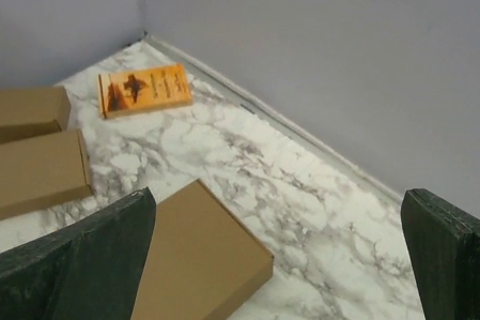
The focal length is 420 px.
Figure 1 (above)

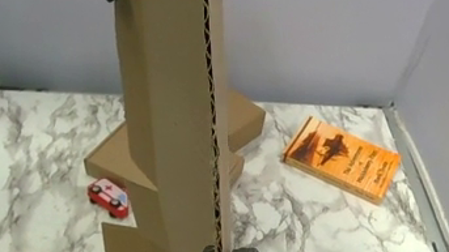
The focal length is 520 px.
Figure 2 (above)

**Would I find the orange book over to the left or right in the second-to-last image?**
left

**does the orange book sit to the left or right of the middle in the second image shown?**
right

